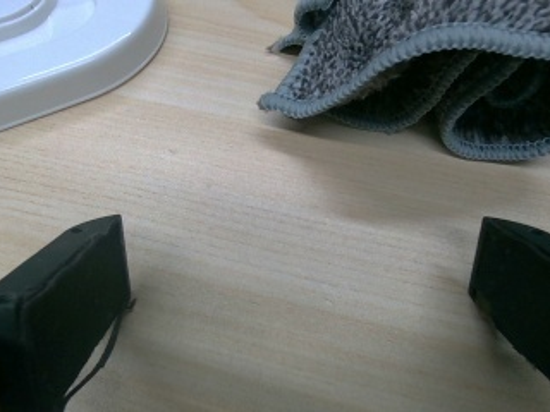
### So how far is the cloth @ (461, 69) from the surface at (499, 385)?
7.9 centimetres

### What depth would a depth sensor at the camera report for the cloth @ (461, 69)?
10.0 centimetres

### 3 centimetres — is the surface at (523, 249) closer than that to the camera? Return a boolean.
false

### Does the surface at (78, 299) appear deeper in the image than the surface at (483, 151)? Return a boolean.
false

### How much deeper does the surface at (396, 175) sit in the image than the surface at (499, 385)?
2.7 centimetres

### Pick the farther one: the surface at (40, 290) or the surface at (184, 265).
the surface at (184, 265)

